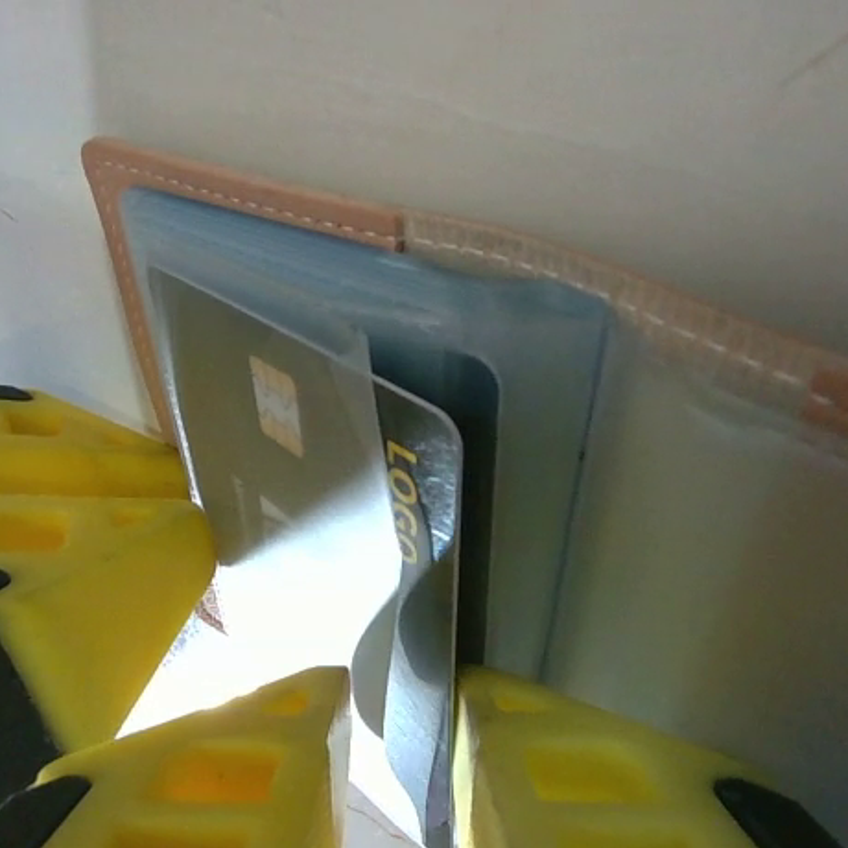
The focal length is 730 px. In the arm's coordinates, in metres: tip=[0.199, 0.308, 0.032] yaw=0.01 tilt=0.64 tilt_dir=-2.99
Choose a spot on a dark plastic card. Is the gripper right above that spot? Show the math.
Dark plastic card: pixel (423, 537)
Spot straight below the gripper: (421, 678)
Offset right in the image ≈ 0.000 m
Offset up in the image ≈ 0.024 m
Image right, in the arm's axes = (cos(yaw), sin(yaw)) = (cos(0.01), sin(0.01)) = (1.000, 0.010)
Image up, in the arm's axes = (-sin(yaw), cos(yaw)) = (-0.010, 1.000)
Move = offset right × image right + offset up × image up = 0.000 × (1.000, 0.010) + 0.024 × (-0.010, 1.000) = (0.000, 0.024) m
Target = tip + move = (0.199, 0.308) + (0.000, 0.024) = (0.199, 0.332) m
Distance to move = √(0.000² + 0.024²) = 0.024 m
Lined up (within 0.02 m)? 0.024 ≥ 0.02, so no
